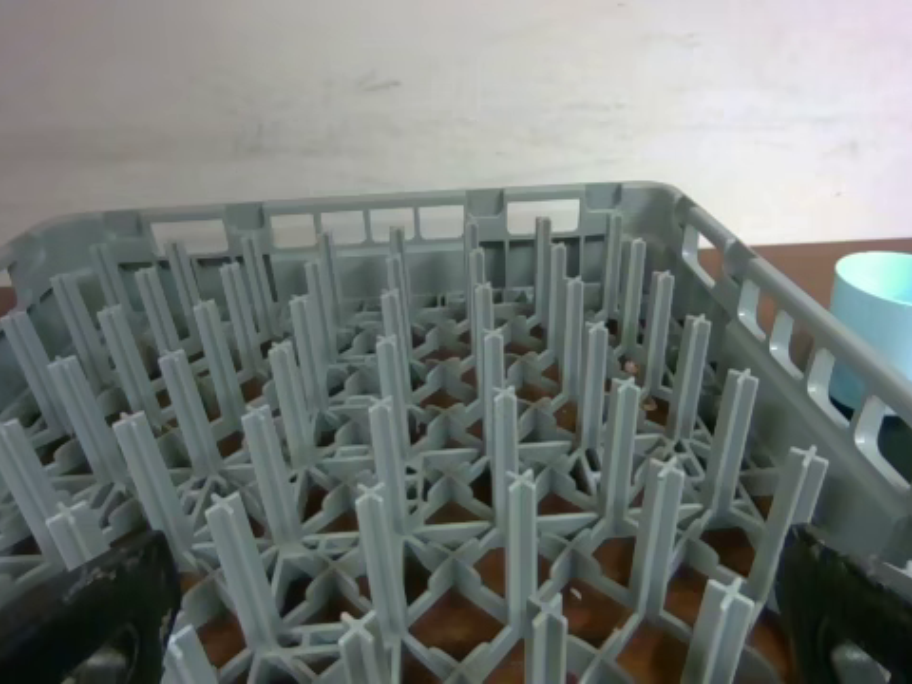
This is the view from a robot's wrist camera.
1. Tell me the gap between the fingertips and the cup located at 905,320. Reply in plain English.
Around 13.5 inches, I'd say.
